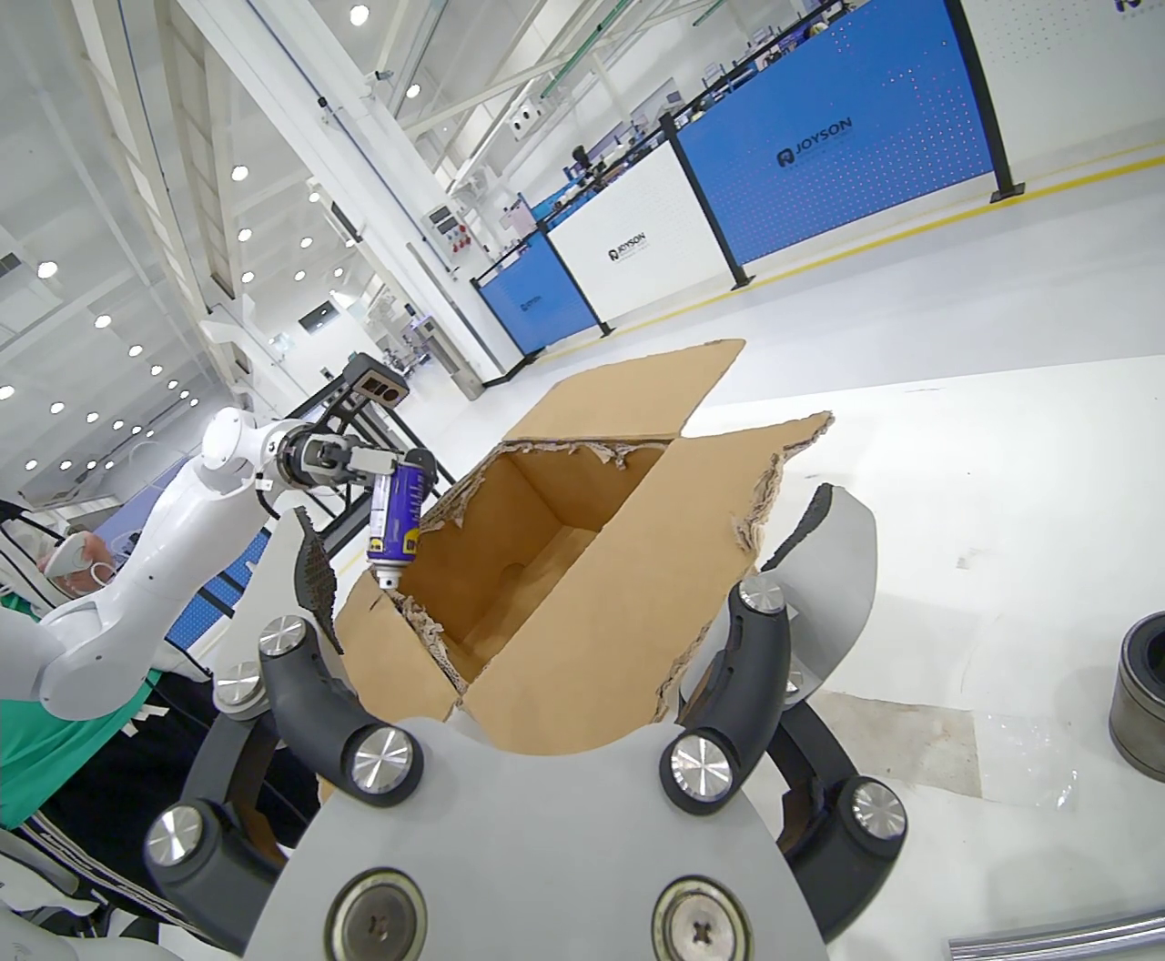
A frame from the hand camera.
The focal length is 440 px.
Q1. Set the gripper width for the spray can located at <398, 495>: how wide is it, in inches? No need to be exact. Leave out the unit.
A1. 2

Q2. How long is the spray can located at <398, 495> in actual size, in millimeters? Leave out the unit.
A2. 121

